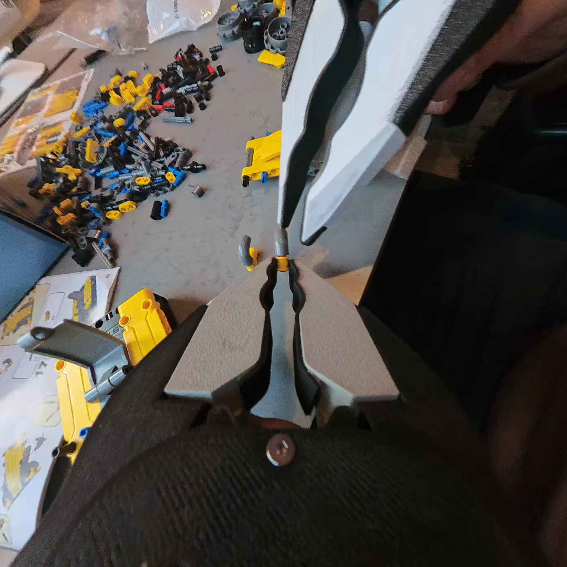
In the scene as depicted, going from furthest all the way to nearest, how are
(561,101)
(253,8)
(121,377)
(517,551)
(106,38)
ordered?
(106,38)
(253,8)
(561,101)
(121,377)
(517,551)

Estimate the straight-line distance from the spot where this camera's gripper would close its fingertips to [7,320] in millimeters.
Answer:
257

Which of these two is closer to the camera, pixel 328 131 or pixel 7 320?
pixel 328 131

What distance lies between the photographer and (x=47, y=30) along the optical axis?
478 mm

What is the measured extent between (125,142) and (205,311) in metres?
0.27

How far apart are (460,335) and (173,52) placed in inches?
18.96

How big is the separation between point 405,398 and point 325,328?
31mm

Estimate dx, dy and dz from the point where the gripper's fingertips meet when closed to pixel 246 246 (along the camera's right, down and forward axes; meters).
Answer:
(-0.024, -0.010, 0.007)

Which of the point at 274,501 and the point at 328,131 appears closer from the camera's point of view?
the point at 274,501

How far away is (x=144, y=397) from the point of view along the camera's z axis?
6.3 centimetres

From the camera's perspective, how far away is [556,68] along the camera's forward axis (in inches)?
5.04

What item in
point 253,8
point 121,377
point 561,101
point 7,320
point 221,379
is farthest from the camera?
point 253,8

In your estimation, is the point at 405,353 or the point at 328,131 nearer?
the point at 405,353

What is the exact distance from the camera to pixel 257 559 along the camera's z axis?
0.04 m

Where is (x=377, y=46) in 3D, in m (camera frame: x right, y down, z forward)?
(0.036, -0.090, 0.090)

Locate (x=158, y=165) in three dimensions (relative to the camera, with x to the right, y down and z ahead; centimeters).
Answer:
(-12.2, -11.5, 23.2)

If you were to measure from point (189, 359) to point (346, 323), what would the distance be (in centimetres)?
5.4

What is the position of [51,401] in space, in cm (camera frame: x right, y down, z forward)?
(-16.2, 8.2, 16.7)

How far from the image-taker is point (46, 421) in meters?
0.16

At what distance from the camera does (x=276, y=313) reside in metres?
0.16

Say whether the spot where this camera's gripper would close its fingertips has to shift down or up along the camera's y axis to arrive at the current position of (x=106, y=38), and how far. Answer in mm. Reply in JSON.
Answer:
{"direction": "up", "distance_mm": 308}

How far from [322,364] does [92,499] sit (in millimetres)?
57

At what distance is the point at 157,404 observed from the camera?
0.203ft

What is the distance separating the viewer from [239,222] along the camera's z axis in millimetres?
194

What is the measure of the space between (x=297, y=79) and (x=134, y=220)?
0.609 ft

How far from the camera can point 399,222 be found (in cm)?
25.9

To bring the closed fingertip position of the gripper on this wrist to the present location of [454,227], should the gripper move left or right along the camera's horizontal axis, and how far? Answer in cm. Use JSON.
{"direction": "right", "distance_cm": 16.9}
